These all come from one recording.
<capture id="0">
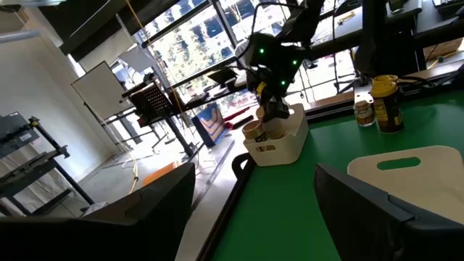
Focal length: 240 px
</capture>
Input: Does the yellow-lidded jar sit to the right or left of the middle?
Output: right
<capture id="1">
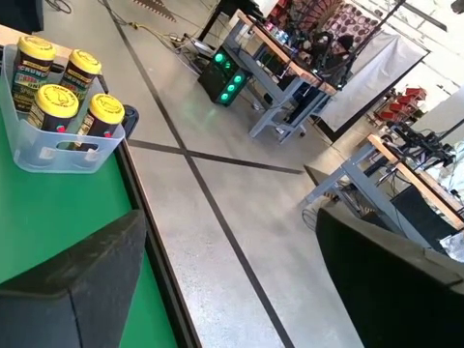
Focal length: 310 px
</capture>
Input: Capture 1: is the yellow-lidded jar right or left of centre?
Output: left
